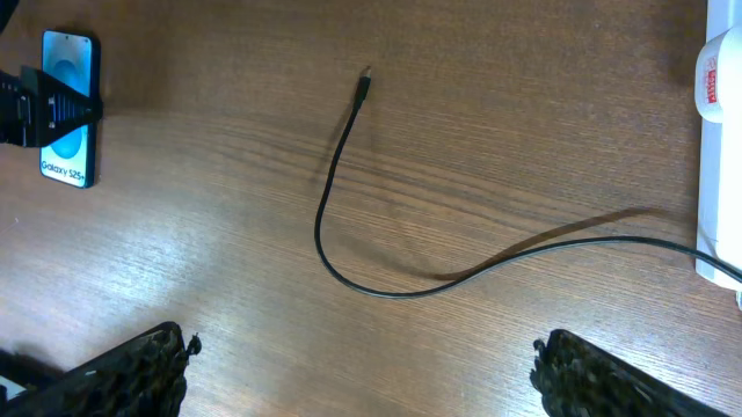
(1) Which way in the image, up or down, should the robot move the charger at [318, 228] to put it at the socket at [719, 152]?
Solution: up
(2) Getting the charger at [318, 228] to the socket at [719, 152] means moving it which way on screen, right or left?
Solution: right
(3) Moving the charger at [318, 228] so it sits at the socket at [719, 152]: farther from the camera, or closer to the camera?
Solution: closer
